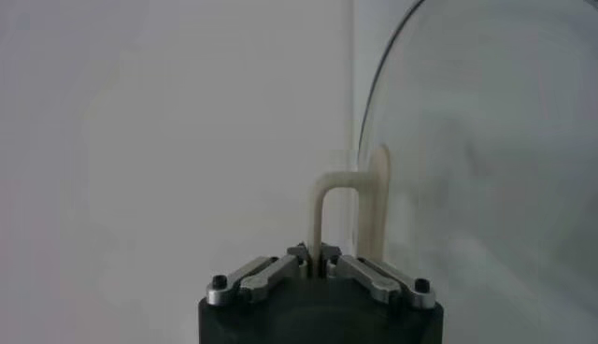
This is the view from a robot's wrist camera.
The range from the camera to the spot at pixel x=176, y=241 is 0.475 meters.
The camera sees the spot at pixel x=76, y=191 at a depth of 0.431 meters.
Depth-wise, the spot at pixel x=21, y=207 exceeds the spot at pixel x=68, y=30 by 0.063 meters.
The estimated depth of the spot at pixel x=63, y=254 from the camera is 0.460 meters.
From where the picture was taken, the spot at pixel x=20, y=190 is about 0.422 meters away.
